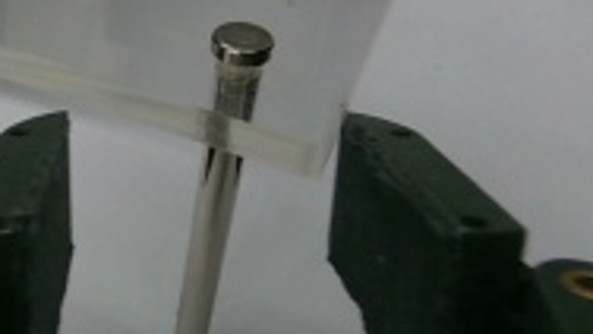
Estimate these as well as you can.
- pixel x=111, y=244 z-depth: 14 centimetres
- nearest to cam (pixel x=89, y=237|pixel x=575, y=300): pixel x=575, y=300
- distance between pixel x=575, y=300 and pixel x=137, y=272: 9 centimetres
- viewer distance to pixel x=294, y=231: 15 centimetres
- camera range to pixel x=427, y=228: 8 centimetres
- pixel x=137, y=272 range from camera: 14 centimetres
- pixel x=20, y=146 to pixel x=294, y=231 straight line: 8 centimetres
